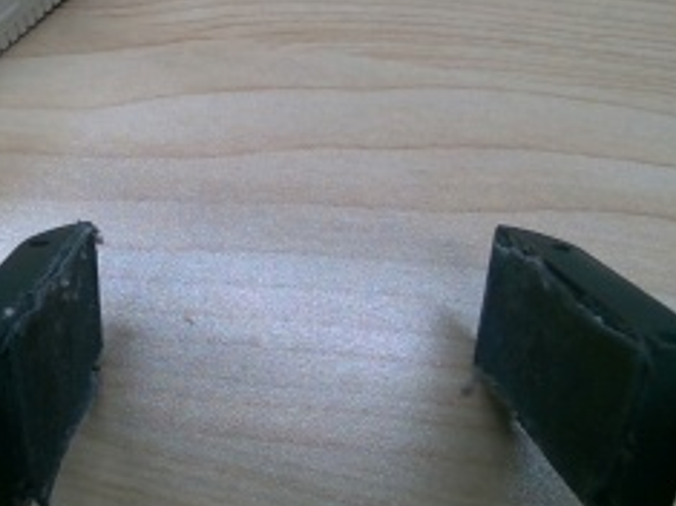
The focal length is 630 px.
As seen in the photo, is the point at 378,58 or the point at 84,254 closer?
the point at 84,254

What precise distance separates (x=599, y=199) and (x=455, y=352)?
0.149 feet

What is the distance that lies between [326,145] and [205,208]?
0.028 m

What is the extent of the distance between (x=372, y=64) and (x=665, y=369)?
9.2 centimetres

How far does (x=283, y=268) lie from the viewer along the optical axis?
0.112 meters

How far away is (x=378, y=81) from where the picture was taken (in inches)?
5.39

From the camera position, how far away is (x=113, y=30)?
0.134m

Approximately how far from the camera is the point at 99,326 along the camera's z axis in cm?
8.9

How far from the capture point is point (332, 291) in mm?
112

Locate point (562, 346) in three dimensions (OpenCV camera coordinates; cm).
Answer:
(2.6, 1.1, 7.9)

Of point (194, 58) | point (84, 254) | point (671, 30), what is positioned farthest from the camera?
point (671, 30)

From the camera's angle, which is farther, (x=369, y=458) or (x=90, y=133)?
(x=90, y=133)

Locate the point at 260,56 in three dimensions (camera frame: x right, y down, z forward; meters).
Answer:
(-0.017, -0.043, 0.136)

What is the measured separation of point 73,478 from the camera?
0.090m

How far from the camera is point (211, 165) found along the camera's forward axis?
12.0 centimetres

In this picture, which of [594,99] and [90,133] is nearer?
[90,133]

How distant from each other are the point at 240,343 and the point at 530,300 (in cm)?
4.6

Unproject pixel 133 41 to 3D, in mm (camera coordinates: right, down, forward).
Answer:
(-45, -47, 133)

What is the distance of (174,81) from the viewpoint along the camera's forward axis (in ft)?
0.423

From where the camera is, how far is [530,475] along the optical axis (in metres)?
0.102

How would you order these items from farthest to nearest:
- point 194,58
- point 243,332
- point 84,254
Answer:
point 194,58 → point 243,332 → point 84,254

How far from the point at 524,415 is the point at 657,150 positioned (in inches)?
3.04

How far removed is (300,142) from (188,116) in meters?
0.024
